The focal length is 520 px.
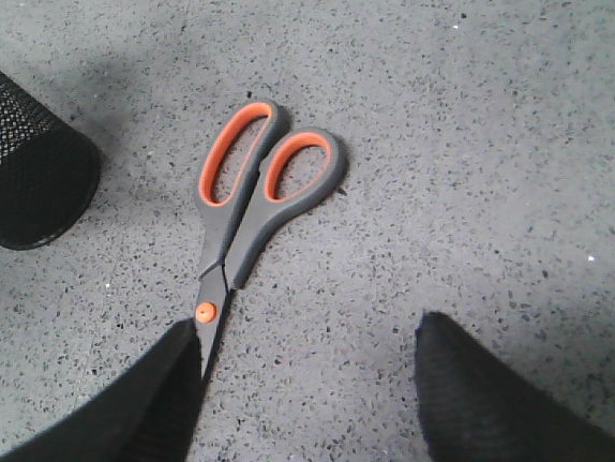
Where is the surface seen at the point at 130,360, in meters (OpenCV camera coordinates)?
(-0.087, 0.064, 0.263)

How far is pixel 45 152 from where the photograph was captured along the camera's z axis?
28.3 cm

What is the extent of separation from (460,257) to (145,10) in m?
0.28

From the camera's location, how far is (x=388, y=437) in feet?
0.71

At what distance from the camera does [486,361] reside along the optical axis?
3.60 inches

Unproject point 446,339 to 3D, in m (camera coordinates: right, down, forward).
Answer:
(0.026, 0.020, 0.100)

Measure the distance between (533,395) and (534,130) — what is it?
193 mm

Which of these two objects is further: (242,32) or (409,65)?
(242,32)

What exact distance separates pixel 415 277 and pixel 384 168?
0.193 feet

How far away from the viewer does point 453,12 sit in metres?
0.29

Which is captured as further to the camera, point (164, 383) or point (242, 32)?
point (242, 32)

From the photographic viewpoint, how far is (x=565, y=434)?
0.07m

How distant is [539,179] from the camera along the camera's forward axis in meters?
0.24

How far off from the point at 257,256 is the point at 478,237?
0.11m

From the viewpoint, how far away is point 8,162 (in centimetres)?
26.5

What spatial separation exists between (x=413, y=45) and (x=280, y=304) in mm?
159

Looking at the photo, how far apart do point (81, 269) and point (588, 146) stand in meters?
0.26

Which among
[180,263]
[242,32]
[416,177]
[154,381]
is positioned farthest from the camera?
[242,32]

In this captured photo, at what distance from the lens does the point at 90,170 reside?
1.021ft

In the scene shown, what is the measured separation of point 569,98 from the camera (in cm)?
24.6

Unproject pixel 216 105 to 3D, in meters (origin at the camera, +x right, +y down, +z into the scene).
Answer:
(-0.054, -0.075, 0.313)

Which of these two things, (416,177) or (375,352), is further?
(416,177)

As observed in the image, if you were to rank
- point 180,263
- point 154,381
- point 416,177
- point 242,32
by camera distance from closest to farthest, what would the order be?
point 154,381, point 416,177, point 180,263, point 242,32
